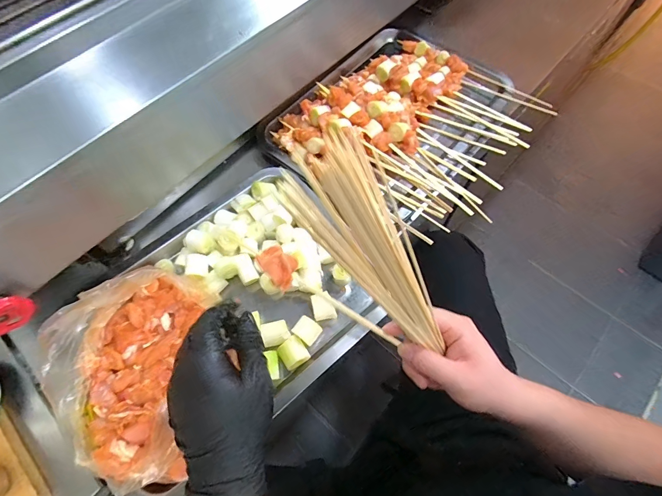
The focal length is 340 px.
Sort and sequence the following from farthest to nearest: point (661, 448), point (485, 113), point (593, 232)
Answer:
point (593, 232) → point (485, 113) → point (661, 448)

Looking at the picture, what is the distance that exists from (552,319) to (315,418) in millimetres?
885

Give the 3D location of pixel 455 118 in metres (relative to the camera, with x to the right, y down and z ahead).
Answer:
(0.191, -0.199, 0.532)

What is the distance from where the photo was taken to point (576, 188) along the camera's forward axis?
137.2cm

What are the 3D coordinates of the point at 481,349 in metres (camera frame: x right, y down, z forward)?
(0.146, 0.099, 0.334)

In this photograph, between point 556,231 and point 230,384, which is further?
point 556,231

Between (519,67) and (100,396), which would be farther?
(519,67)

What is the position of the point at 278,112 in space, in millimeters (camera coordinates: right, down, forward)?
(-76, -194, 495)

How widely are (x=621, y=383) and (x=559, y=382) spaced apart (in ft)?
0.871

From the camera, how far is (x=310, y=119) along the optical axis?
0.479 meters

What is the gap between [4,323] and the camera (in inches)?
12.90

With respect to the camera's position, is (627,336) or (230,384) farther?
(627,336)

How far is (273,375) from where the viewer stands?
14.99 inches

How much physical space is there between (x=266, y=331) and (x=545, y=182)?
53.68 inches

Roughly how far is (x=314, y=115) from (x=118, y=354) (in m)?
0.377

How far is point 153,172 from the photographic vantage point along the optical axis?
467 millimetres

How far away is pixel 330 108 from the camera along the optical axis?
47.9 centimetres

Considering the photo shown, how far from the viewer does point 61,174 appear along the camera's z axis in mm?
399

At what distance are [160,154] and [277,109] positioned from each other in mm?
173

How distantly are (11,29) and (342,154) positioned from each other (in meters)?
0.337

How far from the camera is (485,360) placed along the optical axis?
1.083ft

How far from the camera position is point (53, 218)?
1.260 feet

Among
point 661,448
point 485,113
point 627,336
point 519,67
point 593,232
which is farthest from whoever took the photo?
point 593,232
